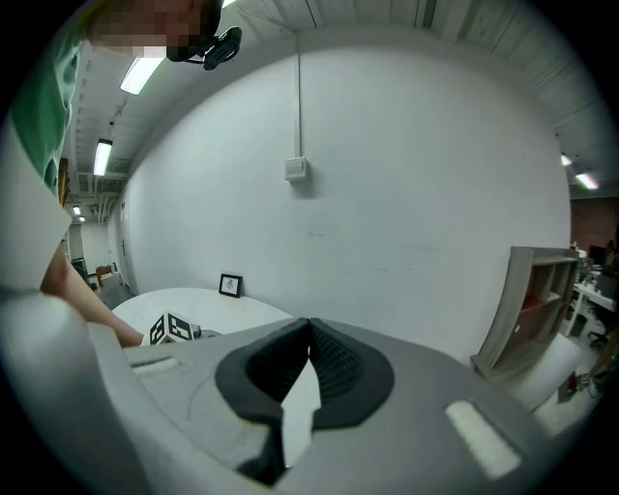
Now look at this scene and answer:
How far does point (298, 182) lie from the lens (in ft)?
1.92

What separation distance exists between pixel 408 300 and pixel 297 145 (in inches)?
31.44

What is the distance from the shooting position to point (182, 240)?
2.859 ft

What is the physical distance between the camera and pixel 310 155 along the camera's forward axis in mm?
554

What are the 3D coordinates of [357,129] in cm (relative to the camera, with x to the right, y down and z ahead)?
(19.2, -47.8, 48.7)

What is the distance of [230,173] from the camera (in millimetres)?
678

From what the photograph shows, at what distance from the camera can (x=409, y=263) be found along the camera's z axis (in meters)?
0.50

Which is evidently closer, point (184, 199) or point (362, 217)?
point (362, 217)

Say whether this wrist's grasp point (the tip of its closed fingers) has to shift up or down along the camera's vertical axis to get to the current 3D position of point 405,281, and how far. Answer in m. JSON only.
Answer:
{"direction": "down", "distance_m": 0.088}

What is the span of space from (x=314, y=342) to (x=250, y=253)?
66.6cm

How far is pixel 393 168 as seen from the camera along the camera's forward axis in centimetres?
47.3

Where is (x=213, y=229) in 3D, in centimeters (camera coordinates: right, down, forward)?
(-56.3, -9.5, 75.3)

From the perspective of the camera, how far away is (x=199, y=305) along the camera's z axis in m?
0.61

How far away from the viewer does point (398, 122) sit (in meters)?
0.43

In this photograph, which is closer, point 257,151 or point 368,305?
point 368,305

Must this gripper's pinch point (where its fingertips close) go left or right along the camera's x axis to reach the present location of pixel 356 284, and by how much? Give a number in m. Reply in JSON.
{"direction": "right", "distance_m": 0.192}

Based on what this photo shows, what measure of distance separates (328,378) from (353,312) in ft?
1.86

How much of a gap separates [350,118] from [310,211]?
441 mm

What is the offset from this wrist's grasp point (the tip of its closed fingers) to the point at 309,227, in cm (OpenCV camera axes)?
(0.2, -12.8, 48.6)

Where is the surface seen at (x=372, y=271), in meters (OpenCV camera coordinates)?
(0.244, 0.099, 0.539)

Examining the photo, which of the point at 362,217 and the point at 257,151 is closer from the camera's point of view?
the point at 362,217

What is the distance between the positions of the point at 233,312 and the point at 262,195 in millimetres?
552

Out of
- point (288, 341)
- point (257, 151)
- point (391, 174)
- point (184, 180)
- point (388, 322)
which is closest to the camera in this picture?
point (288, 341)

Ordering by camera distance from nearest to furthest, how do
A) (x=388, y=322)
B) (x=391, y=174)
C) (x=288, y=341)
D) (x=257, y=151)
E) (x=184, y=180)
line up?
(x=288, y=341) → (x=391, y=174) → (x=388, y=322) → (x=257, y=151) → (x=184, y=180)

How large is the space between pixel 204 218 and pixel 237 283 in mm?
449

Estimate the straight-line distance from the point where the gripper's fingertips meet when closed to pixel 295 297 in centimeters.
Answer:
57.1

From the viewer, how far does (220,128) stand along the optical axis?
2.221 ft
